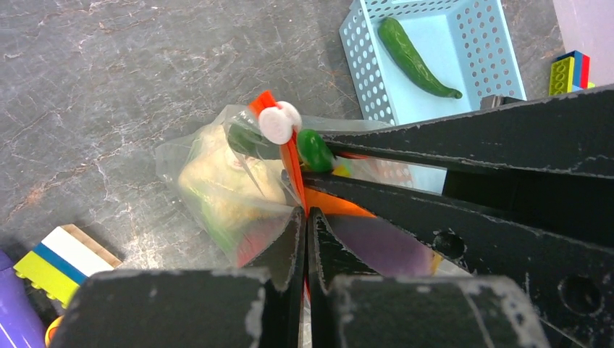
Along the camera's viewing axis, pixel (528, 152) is 8 cm out.
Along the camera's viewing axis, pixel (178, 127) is 35 cm out.
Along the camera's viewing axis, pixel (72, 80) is 32 cm out.
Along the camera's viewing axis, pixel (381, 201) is 11 cm out.
